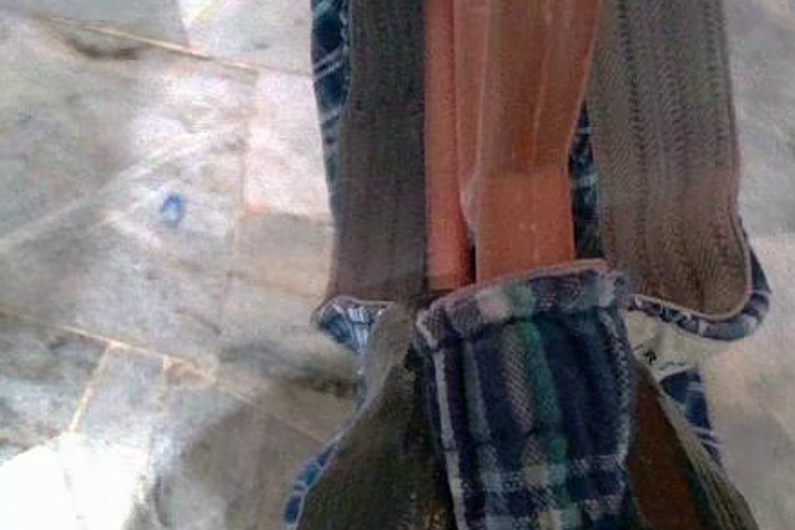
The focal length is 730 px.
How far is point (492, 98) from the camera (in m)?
0.071
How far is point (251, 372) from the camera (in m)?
0.686
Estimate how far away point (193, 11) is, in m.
0.787
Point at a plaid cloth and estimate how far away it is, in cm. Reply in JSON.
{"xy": [527, 358], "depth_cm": 6.2}
